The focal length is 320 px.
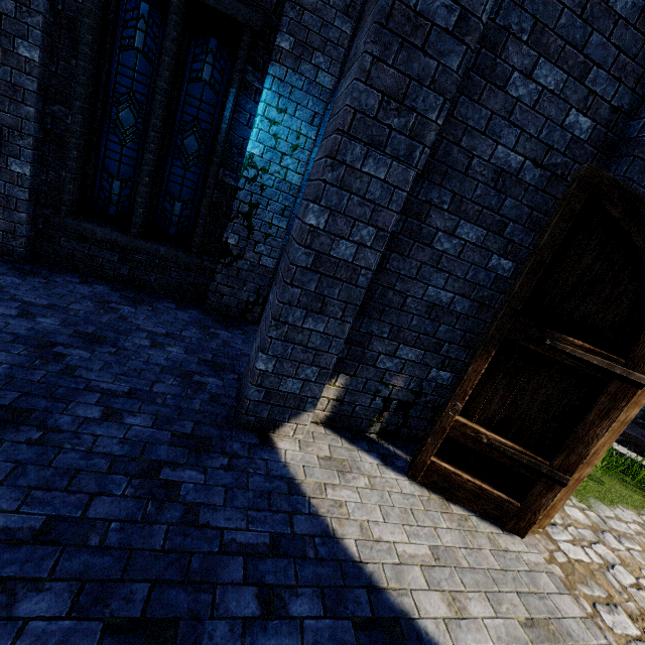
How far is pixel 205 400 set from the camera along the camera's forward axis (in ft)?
12.2

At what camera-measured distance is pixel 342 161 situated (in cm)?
268

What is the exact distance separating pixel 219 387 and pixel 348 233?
98.1 inches

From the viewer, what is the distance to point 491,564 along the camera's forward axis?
3.05m

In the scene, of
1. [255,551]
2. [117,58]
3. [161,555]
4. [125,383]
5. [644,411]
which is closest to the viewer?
[161,555]

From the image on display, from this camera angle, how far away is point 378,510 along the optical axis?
3.16 m

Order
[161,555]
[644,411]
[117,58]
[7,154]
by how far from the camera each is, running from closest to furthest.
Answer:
[161,555], [7,154], [117,58], [644,411]

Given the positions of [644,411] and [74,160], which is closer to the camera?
[74,160]

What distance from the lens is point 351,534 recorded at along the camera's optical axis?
280 cm

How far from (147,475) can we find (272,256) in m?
4.07

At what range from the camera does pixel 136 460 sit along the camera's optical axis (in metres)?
2.71

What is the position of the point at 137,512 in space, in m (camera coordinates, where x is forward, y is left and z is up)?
(2.33, 1.34, -1.37)

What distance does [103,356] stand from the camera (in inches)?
149

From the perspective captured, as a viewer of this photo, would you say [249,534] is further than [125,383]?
No

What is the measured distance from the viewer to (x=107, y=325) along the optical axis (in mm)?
4410

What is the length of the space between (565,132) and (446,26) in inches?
67.2

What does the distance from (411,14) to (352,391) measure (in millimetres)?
3512

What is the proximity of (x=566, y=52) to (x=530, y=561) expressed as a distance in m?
4.90

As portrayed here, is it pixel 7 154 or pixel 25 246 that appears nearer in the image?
pixel 7 154

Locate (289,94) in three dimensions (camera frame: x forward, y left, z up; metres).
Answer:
(4.96, 0.50, 3.51)

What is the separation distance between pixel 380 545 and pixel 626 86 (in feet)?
16.2

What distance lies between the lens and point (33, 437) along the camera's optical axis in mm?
2561

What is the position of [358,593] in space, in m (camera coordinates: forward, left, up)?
(2.37, -0.26, -1.99)
